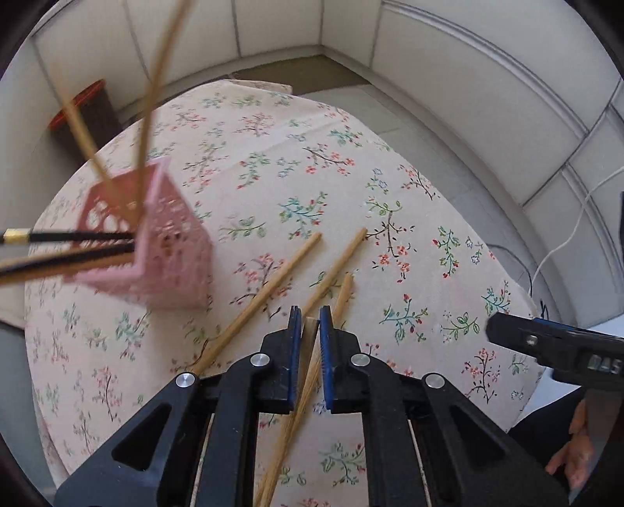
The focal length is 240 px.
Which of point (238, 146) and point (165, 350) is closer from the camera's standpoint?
point (165, 350)

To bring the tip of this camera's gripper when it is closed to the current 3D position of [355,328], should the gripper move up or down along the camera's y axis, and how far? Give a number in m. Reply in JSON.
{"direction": "down", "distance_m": 0.022}

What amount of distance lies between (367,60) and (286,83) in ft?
1.12

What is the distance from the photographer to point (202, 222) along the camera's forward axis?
0.21 metres

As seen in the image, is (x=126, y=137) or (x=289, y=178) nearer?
(x=289, y=178)

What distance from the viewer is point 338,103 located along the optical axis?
28.74 inches

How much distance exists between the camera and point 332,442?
0.465ft

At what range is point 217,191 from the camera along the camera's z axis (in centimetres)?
22.9

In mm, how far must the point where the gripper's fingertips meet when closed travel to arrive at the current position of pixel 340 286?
67

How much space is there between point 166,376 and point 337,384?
0.17 meters

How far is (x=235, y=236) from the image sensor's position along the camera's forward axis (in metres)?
0.21

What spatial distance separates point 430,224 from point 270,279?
163 millimetres

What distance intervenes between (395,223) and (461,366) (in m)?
0.15

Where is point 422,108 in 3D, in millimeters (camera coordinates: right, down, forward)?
(384, -510, 660)

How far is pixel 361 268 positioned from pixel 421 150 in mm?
634

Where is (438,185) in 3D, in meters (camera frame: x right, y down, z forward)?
(0.354, -0.195, 0.588)

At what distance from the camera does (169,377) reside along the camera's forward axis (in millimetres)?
155

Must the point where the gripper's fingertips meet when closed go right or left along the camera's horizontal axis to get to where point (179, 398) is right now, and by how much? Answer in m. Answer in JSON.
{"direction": "left", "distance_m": 0.038}

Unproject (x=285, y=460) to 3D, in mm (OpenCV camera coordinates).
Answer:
(-21, 158, 134)

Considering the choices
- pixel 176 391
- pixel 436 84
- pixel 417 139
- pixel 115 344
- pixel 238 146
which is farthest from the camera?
pixel 417 139

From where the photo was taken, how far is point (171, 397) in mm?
52

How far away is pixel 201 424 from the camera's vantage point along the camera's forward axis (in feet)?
0.18

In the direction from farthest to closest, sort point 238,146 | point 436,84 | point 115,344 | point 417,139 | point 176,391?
1. point 417,139
2. point 436,84
3. point 238,146
4. point 115,344
5. point 176,391

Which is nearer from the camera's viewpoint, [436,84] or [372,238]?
[372,238]

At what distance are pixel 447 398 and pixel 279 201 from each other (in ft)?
0.68

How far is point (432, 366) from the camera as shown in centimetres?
16.7

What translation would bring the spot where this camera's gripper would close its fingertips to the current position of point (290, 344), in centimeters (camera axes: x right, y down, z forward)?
(-0.8, -0.1, -4.3)
